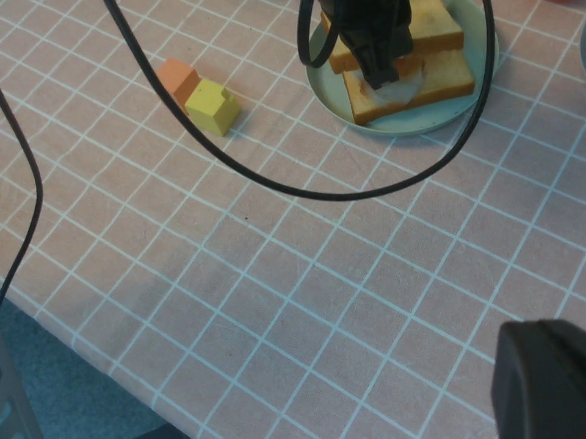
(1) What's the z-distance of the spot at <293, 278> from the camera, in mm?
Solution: ~478 mm
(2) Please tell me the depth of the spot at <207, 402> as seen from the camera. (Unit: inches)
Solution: ~17.6 in
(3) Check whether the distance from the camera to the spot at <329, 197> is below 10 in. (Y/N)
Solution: N
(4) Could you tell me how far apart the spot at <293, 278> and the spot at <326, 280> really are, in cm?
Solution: ~2.9 cm
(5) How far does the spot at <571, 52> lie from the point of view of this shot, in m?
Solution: ~0.527 m
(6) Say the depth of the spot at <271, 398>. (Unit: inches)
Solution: ~17.2 in
